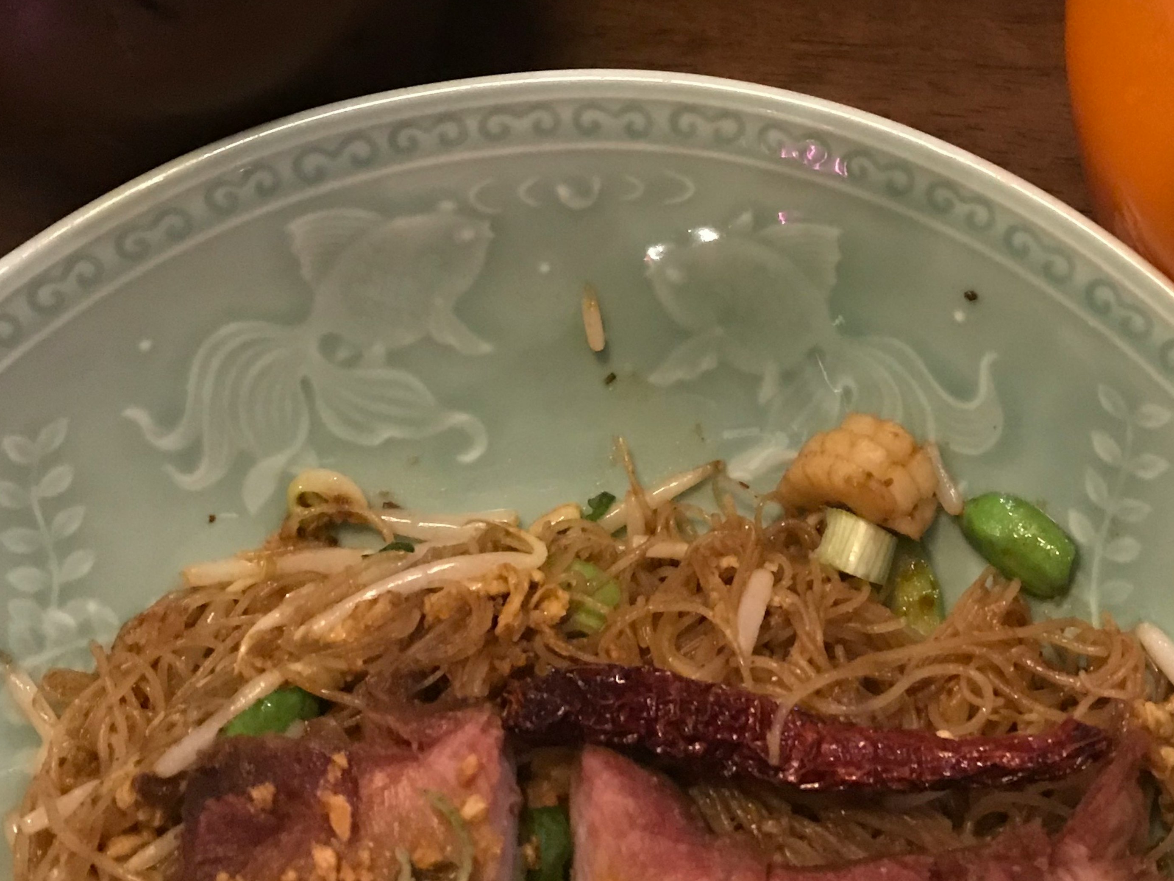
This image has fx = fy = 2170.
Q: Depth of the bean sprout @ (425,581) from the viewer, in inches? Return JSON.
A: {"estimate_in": 13.6}
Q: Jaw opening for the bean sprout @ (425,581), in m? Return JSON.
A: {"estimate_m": 0.004}
